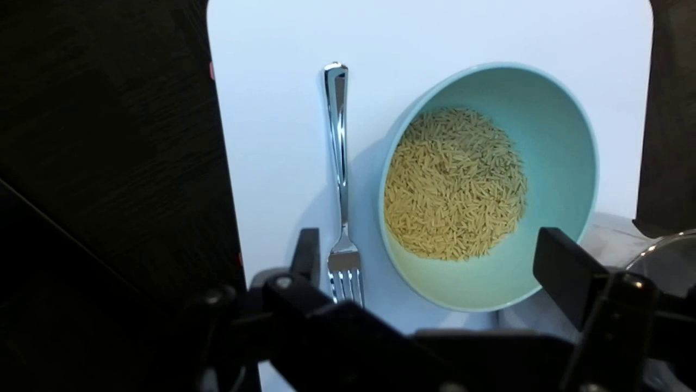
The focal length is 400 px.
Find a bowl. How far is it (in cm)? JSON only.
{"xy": [518, 96], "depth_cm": 27.4}
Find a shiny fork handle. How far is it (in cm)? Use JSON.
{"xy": [334, 69], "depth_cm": 26.3}
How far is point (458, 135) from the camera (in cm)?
30.1
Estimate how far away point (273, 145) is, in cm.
26.7
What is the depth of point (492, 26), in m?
0.304
